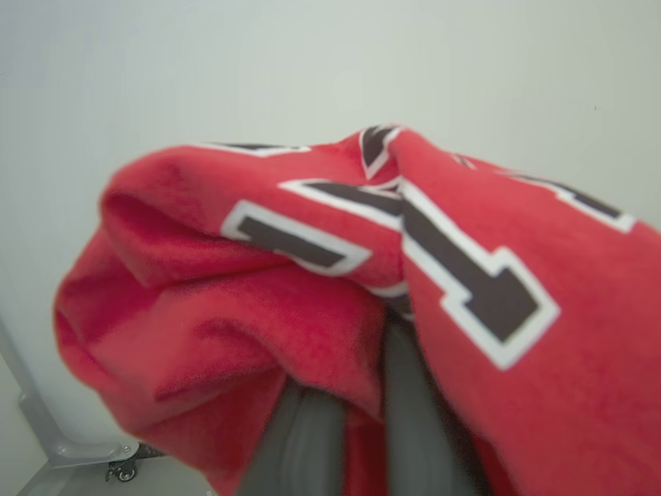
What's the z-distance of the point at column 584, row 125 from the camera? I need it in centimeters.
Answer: About 50.9 centimeters
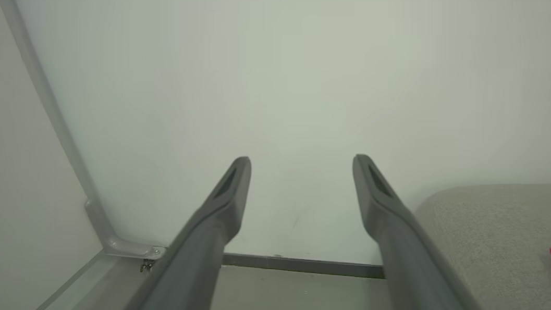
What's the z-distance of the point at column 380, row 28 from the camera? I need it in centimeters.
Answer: About 39.9 centimeters
